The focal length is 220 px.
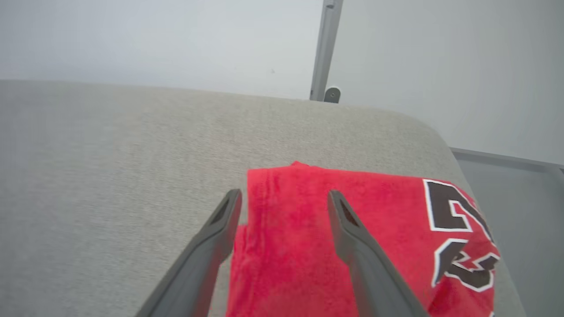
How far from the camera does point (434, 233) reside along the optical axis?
16.6cm

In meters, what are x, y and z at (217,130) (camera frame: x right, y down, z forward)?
(-0.089, -0.039, 0.308)

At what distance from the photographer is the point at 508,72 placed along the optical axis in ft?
1.882

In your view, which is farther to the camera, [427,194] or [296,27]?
[296,27]

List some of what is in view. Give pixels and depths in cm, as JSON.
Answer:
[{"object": "garment", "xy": [300, 246], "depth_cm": 17.7}]

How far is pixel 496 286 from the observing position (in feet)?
0.674

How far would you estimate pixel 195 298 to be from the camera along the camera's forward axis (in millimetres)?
61

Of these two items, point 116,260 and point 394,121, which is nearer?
point 116,260

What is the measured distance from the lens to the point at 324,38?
51.5cm

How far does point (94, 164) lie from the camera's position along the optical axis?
0.840 feet

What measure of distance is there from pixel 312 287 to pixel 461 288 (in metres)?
0.127

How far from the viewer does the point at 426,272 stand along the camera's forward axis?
0.511ft

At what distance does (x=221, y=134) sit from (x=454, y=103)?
73.1 centimetres

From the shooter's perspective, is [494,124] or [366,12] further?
[494,124]

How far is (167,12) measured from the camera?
46.5 centimetres

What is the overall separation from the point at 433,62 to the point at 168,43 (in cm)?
68.4

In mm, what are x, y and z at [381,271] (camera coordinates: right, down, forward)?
(31, 35, 67)

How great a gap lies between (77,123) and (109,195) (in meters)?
0.160
